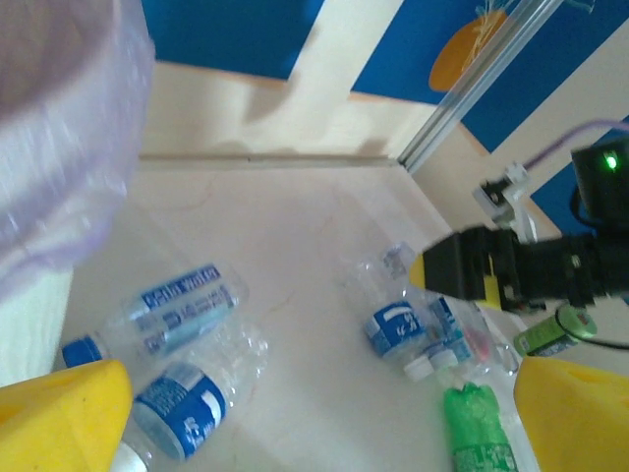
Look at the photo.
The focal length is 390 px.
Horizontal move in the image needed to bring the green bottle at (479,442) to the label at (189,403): left.
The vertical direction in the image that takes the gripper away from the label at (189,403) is up.
